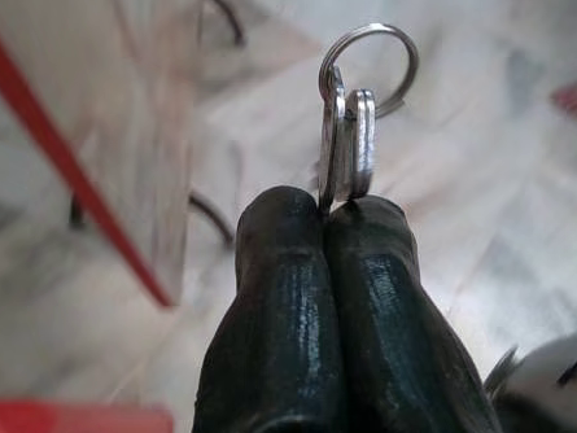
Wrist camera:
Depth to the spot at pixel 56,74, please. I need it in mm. 260 millimeters from the camera.
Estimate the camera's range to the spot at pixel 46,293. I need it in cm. 85.9 centimeters or so.
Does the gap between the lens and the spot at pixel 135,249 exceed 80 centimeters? No.
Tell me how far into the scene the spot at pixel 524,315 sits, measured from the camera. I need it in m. About 0.887 meters from the camera.
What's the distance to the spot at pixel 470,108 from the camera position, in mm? It's 1051 millimeters away.
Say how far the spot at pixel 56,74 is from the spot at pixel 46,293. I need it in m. It comes to 0.692 meters.
